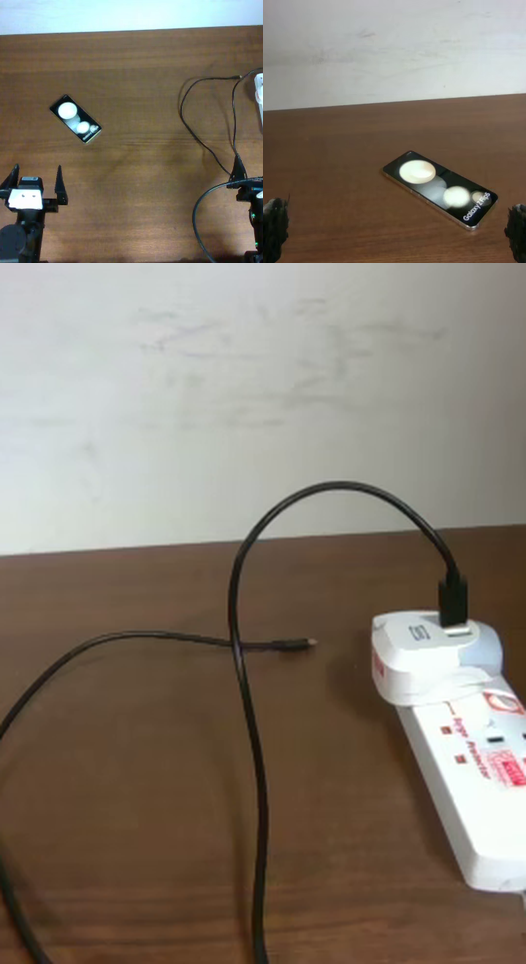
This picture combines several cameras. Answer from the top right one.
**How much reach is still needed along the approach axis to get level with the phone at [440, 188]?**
About 196 millimetres.

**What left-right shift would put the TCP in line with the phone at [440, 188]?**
Right 54 millimetres.

